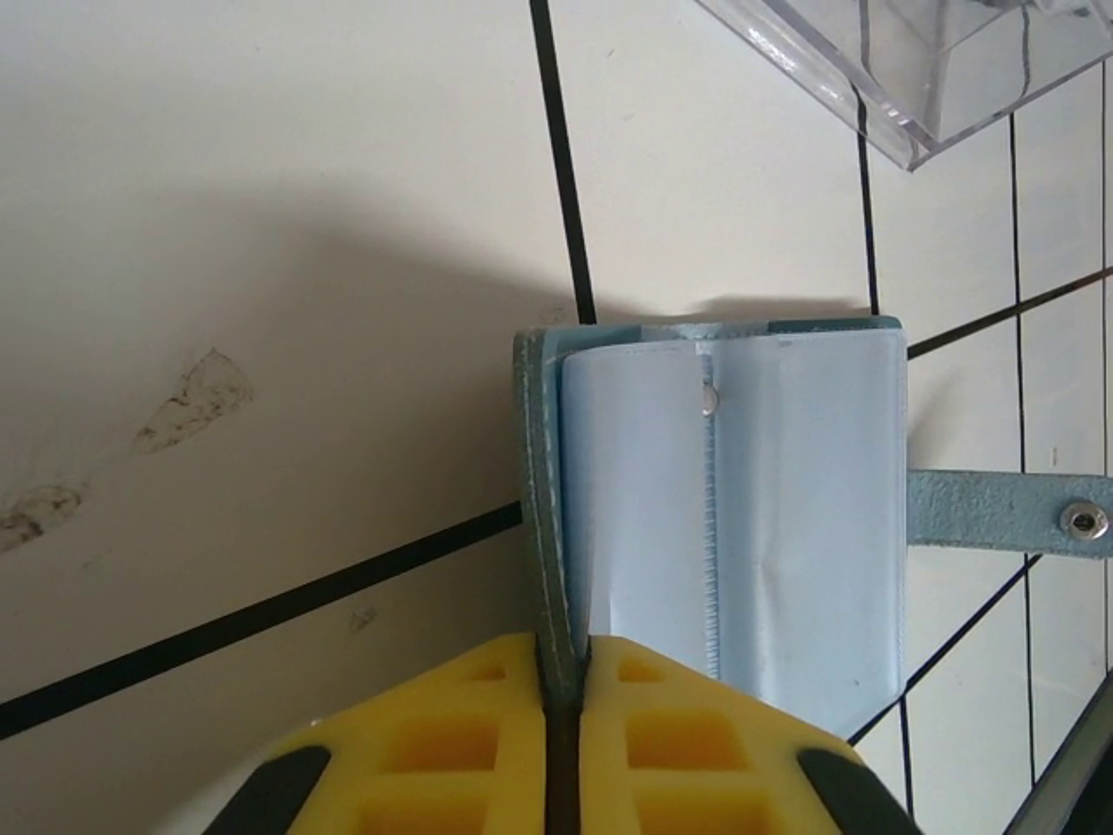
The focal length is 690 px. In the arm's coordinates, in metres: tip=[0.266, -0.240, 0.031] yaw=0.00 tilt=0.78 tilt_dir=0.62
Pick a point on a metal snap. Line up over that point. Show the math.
Metal snap: pixel (1084, 519)
Spot straight below the gripper: (473, 627)
Error right in the image ≈ 0.127 m
Error up in the image ≈ 0.010 m
Image right, in the arm's axes = (cos(yaw), sin(yaw)) = (cos(0.00), sin(0.00)) = (1.000, 0.000)
Image up, in the arm's axes = (-sin(yaw), cos(yaw)) = (0.000, 1.000)
Move = error right * image right + error up * image up = 0.127 * (1.000, 0.000) + 0.010 * (0.000, 1.000) = (0.127, 0.010) m
Goal = tip + move = (0.266, -0.240) + (0.127, 0.010) = (0.393, -0.230) m
Length of the move = sqrt(0.127^2 + 0.010^2) = 0.127 m
Lined up already (within 0.02 m)? 0.127 >= 0.02, so no
